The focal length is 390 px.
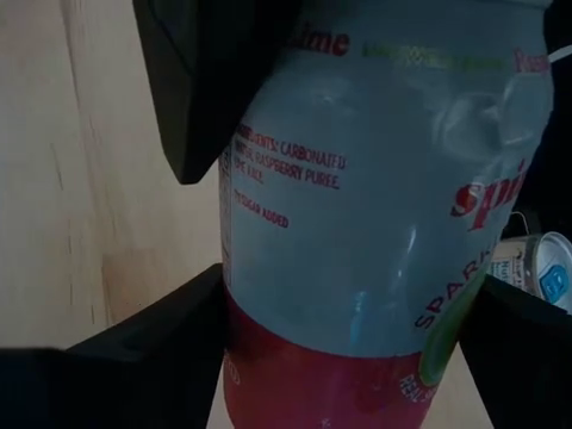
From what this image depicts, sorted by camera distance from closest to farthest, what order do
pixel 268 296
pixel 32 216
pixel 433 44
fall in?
1. pixel 433 44
2. pixel 268 296
3. pixel 32 216

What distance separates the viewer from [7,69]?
0.714ft

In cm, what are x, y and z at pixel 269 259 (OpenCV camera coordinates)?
(-0.3, 0.8, 6.9)

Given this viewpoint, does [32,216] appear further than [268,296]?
Yes

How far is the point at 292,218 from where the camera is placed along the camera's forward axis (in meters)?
0.063

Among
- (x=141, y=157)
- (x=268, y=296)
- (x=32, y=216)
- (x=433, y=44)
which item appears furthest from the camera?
(x=141, y=157)

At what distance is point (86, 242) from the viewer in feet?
0.712

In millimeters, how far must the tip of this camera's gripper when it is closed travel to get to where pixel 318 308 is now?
42

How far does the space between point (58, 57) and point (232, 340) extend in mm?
221

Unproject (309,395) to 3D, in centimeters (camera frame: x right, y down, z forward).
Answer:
(0.5, 3.7, 7.8)

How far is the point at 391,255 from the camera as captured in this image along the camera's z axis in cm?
6.1

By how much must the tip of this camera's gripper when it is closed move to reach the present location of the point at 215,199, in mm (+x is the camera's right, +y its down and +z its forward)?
(-65, -30, 152)

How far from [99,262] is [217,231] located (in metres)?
0.070

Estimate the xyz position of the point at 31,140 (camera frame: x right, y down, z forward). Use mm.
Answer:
(-136, -40, 216)

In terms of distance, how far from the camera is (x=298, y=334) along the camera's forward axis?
0.239ft

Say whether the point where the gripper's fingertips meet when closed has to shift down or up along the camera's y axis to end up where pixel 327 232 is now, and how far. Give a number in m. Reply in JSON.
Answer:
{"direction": "up", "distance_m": 0.017}

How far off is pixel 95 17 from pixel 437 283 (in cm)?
26.8

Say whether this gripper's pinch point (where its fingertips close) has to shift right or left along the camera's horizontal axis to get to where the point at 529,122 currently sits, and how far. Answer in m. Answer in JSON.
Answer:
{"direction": "right", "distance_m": 0.018}

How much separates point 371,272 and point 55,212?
0.203 metres

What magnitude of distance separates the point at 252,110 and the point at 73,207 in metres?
0.192

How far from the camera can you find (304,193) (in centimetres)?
6.0

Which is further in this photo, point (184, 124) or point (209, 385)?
point (209, 385)

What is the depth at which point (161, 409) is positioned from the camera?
0.063 meters

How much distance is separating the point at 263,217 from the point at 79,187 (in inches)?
7.53

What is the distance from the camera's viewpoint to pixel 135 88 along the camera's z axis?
250 millimetres

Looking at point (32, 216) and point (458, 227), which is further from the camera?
point (32, 216)

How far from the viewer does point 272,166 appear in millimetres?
62
